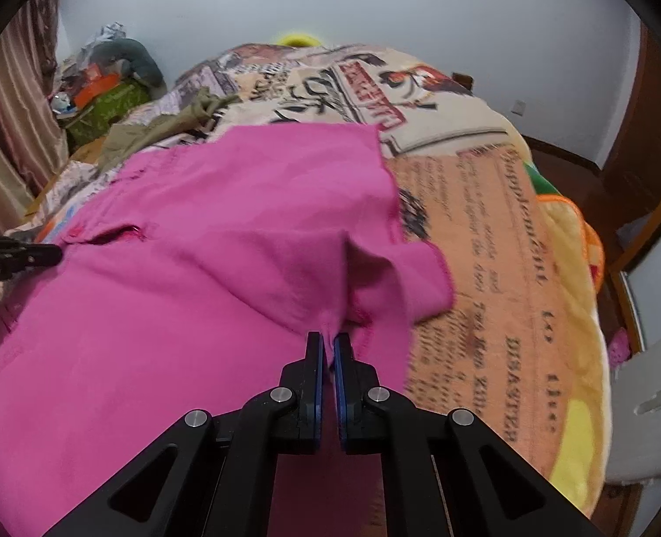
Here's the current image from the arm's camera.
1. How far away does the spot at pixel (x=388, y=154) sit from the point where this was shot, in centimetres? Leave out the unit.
26.2
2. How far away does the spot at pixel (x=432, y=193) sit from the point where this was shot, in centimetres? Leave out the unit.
21.7
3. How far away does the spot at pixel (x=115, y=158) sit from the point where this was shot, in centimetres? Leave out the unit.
34.6
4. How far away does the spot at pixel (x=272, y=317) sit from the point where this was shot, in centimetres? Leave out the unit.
12.4
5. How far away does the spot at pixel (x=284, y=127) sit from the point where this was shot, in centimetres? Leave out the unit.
26.9
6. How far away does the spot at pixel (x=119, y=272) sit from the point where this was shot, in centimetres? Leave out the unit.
13.7
